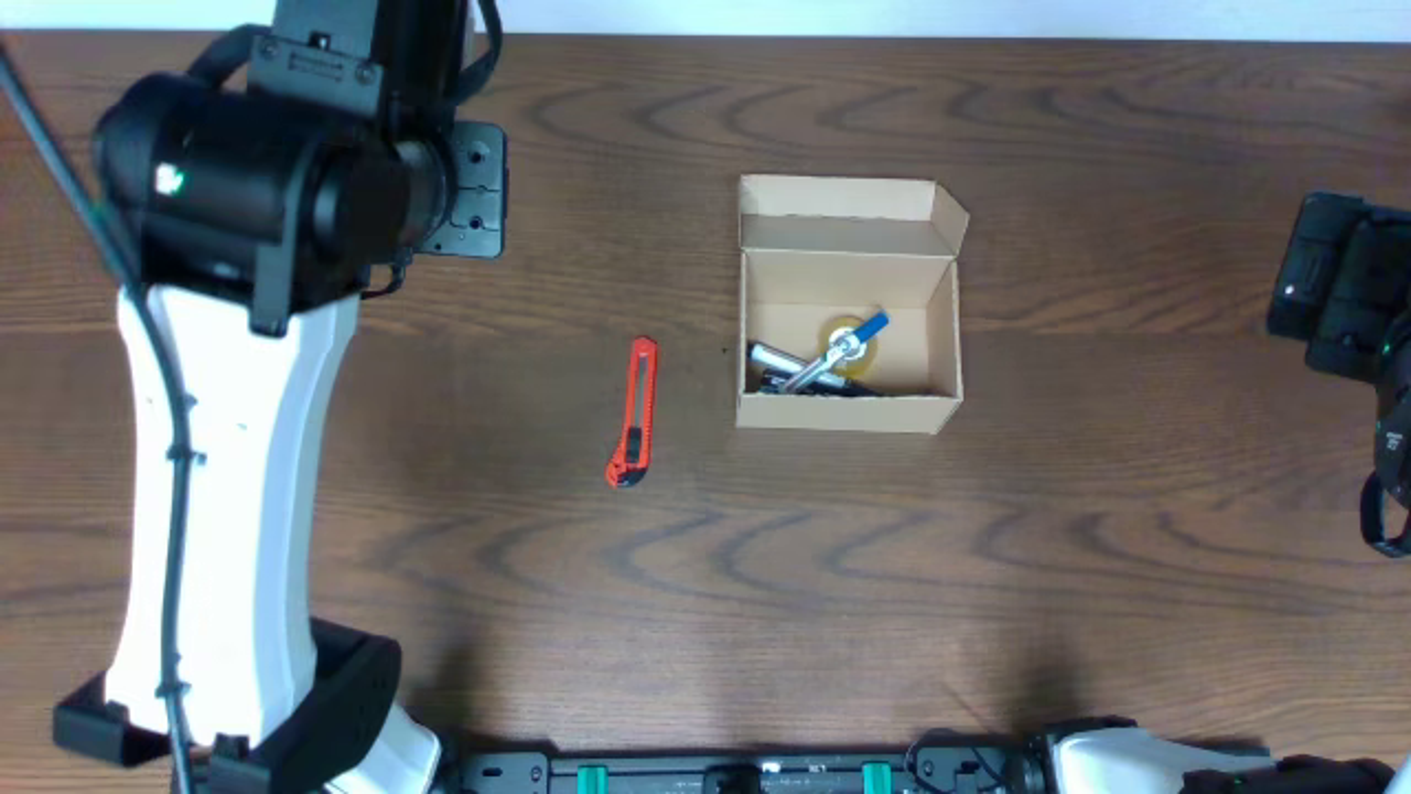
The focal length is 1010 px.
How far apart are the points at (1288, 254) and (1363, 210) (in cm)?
3.3
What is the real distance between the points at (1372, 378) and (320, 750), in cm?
47.1
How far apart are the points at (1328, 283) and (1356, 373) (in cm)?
4.1
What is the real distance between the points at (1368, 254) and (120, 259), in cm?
46.6
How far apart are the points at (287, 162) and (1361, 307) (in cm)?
41.6
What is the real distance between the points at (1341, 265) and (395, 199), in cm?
37.8
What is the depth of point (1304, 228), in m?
0.43
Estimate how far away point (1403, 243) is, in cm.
39.8
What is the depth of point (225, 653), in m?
0.37
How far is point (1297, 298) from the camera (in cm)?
44.6
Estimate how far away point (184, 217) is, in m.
0.32
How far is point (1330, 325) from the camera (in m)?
0.42
